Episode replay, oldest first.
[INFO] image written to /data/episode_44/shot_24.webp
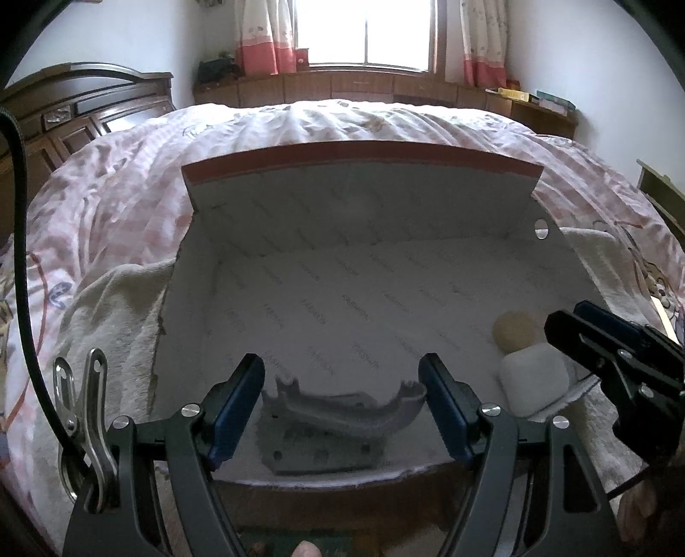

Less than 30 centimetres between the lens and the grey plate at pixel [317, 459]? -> Yes.
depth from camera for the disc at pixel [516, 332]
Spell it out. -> Fifteen centimetres.
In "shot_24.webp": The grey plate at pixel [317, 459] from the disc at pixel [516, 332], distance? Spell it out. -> Fifteen centimetres.
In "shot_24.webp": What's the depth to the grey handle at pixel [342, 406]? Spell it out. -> Thirteen centimetres.
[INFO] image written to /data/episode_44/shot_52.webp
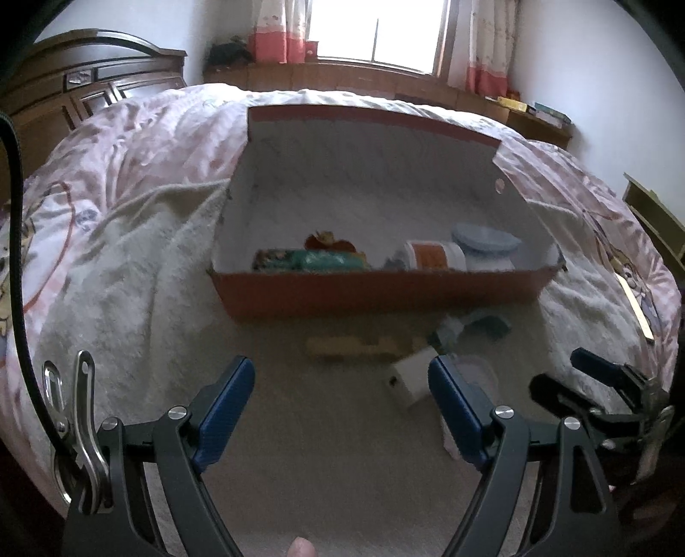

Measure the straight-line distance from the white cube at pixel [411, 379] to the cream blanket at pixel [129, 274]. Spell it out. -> Twenty-three centimetres.
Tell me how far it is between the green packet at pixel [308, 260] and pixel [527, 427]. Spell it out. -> Sixteen centimetres.
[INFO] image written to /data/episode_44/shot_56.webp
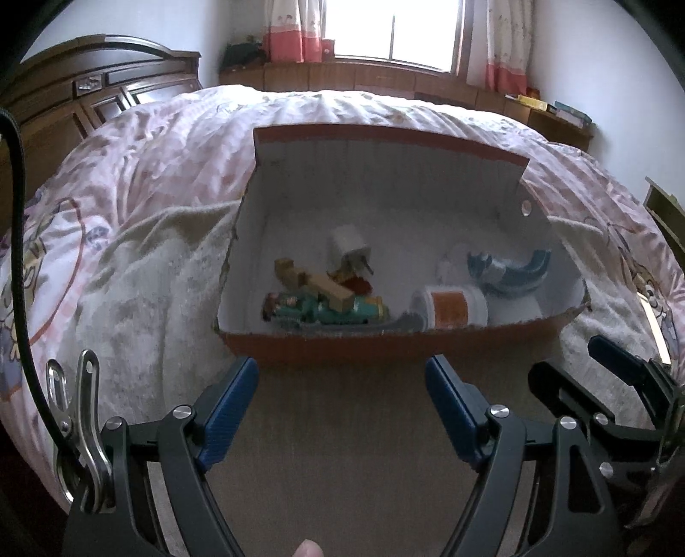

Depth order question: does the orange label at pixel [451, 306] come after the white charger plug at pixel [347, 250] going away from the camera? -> No.
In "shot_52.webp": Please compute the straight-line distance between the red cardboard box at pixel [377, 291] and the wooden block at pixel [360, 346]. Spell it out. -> Three centimetres.
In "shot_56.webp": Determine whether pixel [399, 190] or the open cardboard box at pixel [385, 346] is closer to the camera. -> The open cardboard box at pixel [385, 346].
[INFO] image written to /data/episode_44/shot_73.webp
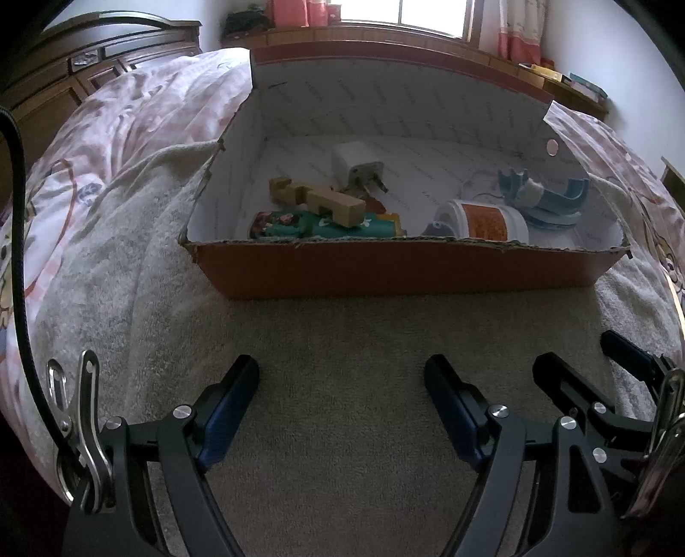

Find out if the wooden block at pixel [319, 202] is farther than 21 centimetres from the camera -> No.
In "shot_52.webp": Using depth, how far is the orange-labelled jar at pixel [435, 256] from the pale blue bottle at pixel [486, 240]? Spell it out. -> Seven centimetres.
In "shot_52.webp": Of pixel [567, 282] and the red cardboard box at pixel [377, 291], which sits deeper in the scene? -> Pixel [567, 282].
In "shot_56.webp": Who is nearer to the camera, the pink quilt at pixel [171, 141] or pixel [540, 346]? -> Pixel [540, 346].
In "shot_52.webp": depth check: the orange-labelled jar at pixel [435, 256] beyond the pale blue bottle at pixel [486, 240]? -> No.
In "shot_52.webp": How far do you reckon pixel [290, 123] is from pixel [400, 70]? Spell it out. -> Two hundred sixty-five centimetres.
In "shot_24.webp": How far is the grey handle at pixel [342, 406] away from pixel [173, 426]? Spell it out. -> Nine centimetres.
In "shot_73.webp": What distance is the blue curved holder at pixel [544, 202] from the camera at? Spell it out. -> Twelve centimetres.
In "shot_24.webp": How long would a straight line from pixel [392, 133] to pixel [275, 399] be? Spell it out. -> Thirty-nine centimetres.
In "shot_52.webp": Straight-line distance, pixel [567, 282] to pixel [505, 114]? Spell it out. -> Two hundred forty centimetres.
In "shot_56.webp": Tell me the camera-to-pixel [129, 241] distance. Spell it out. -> Twenty-three centimetres.
